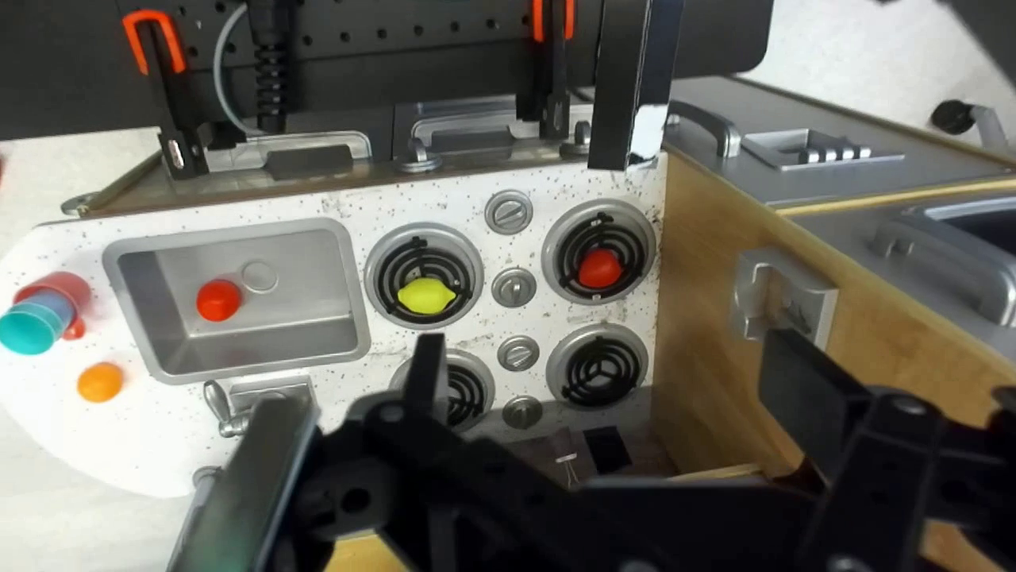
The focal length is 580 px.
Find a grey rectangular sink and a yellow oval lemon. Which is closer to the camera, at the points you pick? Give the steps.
Grey rectangular sink: at (294, 291), depth ≈ 72.0 cm
Yellow oval lemon: at (426, 296), depth ≈ 63.0 cm
Compare the depths: 63.0 < 72.0
Answer: yellow oval lemon
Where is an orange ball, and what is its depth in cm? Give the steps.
Location: (100, 383)
Edges: (92, 365), (109, 400)
Size in the image = √((109 - 92)² + (400 - 365)²) = 39 px
True size ≈ 4.2 cm
Distance from the camera = focal length × true size / size in the image = 580 × 4.2 / 39 = 62.5 cm
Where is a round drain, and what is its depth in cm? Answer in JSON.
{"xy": [259, 277], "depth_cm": 70.7}
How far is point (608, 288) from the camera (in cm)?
67.9
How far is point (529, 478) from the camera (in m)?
0.088
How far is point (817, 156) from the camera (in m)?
0.571
